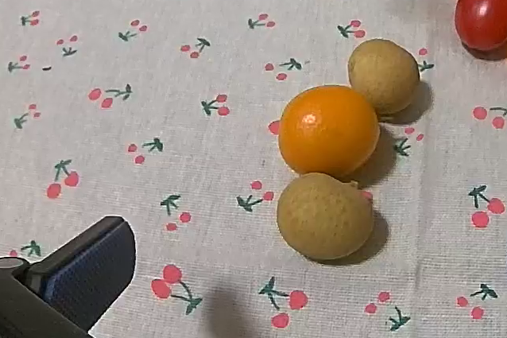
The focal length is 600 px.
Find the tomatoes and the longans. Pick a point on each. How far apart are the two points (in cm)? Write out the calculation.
Tomatoes: pixel (489, 11), depth ~ 24.0 cm
Longans: pixel (327, 218), depth ~ 18.4 cm
Gap in the image plane ~ 10.0 cm
Depth gap = 24.0 - 18.4 = 5.6 cm
Straight-line distance = sqrt(gap in the image plane**2 + depth gap**2) = sqrt(10.0**2 + 5.6**2) = 11.5 cm
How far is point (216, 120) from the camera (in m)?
0.24
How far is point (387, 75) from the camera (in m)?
0.22
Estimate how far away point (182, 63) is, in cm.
25.7
